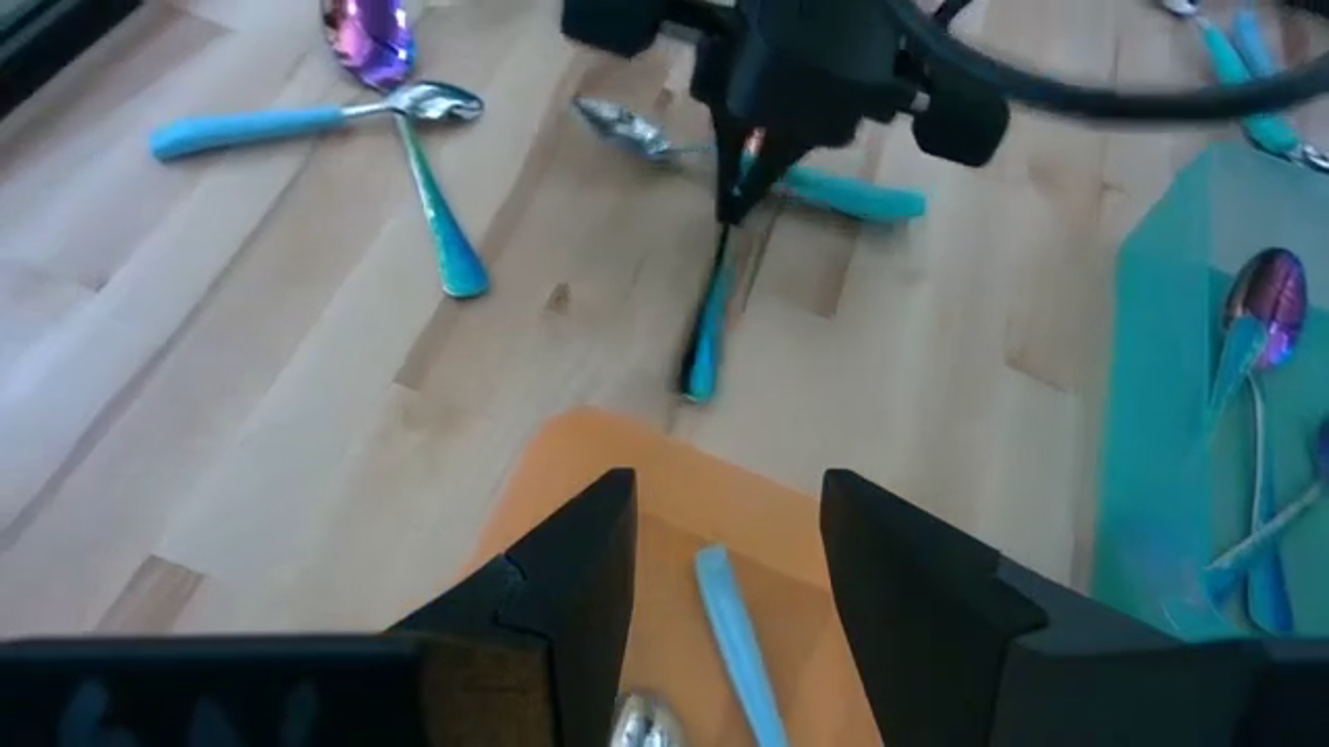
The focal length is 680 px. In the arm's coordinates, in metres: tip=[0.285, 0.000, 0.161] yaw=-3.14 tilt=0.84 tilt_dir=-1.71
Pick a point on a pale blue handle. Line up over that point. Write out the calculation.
Pale blue handle: pixel (192, 135)
Spot straight below the gripper: (630, 632)
Gap right in the image: about -0.219 m
Gap up in the image: about 0.217 m
Image right, in the arm's axes = (cos(yaw), sin(yaw)) = (cos(-3.14), sin(-3.14)) = (-1.000, -0.002)
Image up, in the arm's axes = (-sin(yaw), cos(yaw)) = (0.002, -1.000)
Move = gap right * image right + gap up * image up = -0.219 * (-1.000, -0.002) + 0.217 * (0.002, -1.000) = (0.219, -0.217) m
Goal = tip + move = (0.285, 0.000) + (0.219, -0.217) = (0.504, -0.217) m
Distance to move = sqrt(0.219^2 + (-0.217)^2) = 0.308 m
Lined up to begin with (within 0.02 m)? 0.308 >= 0.02, so no
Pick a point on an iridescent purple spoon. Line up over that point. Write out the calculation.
Iridescent purple spoon: pixel (366, 30)
Spot straight below the gripper: (630, 632)
Gap right in the image: about -0.151 m
Gap up in the image: about 0.290 m
Image right, in the arm's axes = (cos(yaw), sin(yaw)) = (cos(-3.14), sin(-3.14)) = (-1.000, -0.002)
Image up, in the arm's axes = (-sin(yaw), cos(yaw)) = (0.002, -1.000)
Move = gap right * image right + gap up * image up = -0.151 * (-1.000, -0.002) + 0.290 * (0.002, -1.000) = (0.152, -0.290) m
Goal = tip + move = (0.285, 0.000) + (0.152, -0.290) = (0.437, -0.290) m
Distance to move = sqrt(0.152^2 + (-0.290)^2) = 0.327 m
Lined up to begin with (within 0.02 m)? 0.327 >= 0.02, so no
